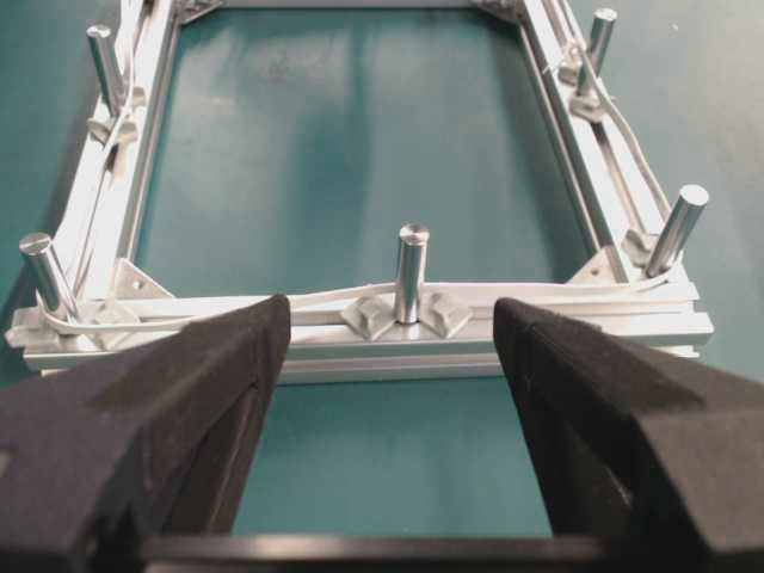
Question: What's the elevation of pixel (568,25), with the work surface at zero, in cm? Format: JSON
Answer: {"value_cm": 3.0}

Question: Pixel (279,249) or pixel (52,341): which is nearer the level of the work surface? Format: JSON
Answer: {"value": "pixel (279,249)"}

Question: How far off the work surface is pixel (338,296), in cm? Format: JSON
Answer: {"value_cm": 3.2}

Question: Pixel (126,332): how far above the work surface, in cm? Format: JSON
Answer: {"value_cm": 3.4}

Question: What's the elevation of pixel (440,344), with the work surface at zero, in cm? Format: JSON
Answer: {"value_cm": 2.8}

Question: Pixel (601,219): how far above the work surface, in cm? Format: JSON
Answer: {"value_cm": 2.5}

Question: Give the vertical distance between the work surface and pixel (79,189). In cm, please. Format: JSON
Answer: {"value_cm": 3.0}

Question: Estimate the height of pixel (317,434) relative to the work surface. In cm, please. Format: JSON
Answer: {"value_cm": 0.0}

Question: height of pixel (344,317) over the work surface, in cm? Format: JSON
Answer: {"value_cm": 3.2}

